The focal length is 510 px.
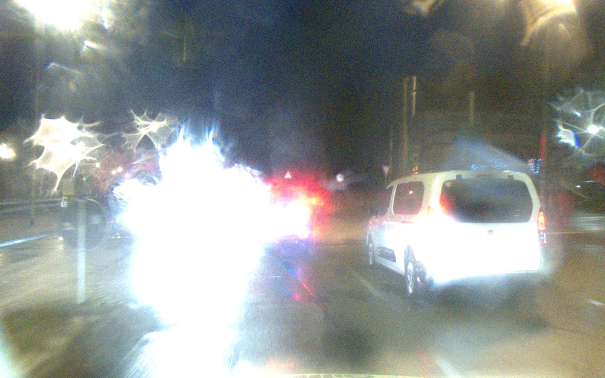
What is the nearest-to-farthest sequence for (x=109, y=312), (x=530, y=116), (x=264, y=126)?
(x=109, y=312) → (x=264, y=126) → (x=530, y=116)

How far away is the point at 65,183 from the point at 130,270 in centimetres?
2043

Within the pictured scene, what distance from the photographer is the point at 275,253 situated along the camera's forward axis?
12.4 m

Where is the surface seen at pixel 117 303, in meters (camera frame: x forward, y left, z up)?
(7.33, 2.74, -1.62)

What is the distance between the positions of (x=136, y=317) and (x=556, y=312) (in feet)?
16.3

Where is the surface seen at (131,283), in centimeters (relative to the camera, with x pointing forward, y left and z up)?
(956, 331, -174)

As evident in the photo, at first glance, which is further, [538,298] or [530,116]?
[530,116]

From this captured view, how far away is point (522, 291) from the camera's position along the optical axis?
6.21 meters

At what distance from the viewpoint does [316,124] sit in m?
39.3

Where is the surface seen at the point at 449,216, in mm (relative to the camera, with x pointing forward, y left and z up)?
(6360, -1772, -365)

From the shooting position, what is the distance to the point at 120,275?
10412mm

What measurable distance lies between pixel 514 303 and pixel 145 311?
4839 millimetres

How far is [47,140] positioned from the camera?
28.3m

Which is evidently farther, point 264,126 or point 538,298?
point 264,126

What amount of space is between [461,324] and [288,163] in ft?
144

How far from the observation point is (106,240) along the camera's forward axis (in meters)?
6.03

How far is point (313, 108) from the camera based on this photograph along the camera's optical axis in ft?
142

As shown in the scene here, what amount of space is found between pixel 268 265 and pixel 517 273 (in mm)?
7013

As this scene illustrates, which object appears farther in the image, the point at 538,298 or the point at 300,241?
the point at 300,241

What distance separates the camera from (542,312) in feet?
20.7

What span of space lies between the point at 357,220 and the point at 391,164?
4121mm

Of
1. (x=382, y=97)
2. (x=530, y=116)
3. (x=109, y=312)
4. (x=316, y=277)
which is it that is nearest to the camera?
(x=109, y=312)

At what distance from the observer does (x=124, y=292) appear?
28.1 feet
